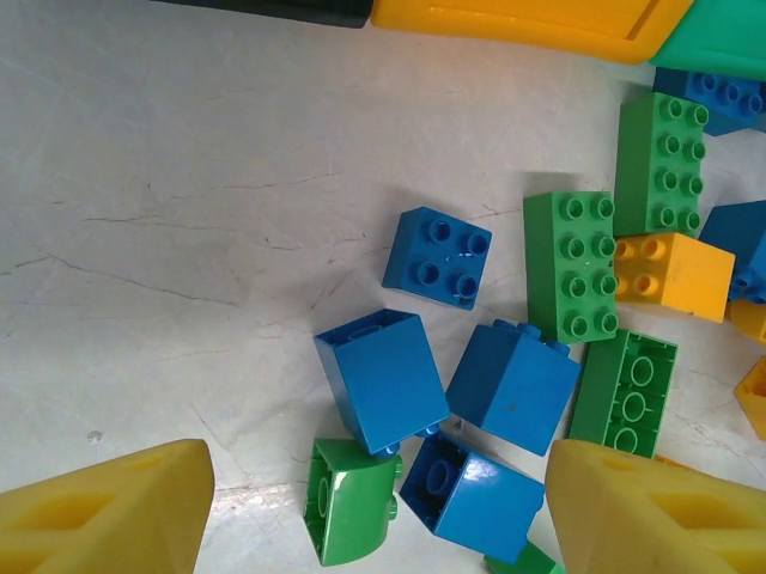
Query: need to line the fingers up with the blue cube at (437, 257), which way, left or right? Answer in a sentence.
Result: For alignment with the blue cube at (437, 257), the direction of travel is right.
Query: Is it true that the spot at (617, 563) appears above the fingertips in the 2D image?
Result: No.
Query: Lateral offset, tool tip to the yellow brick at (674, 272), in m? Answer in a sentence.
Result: The sideways correction needed to align the end effector with the yellow brick at (674, 272) is 0.125 m right.
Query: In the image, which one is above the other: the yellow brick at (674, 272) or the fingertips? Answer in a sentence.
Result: The yellow brick at (674, 272) appears above the fingertips in the image.
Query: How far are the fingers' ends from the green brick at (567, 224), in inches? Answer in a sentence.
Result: The gap between the jaw tips and the green brick at (567, 224) is about 5.5 in.
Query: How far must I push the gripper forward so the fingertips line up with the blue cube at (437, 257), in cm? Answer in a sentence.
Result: Depth-wise, along the approach, the blue cube at (437, 257) lies in front of the fingers by 9.3 cm.
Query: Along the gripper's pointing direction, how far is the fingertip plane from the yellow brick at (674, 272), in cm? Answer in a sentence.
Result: To be level with the yellow brick at (674, 272), the gripper must still advance 11.1 cm.
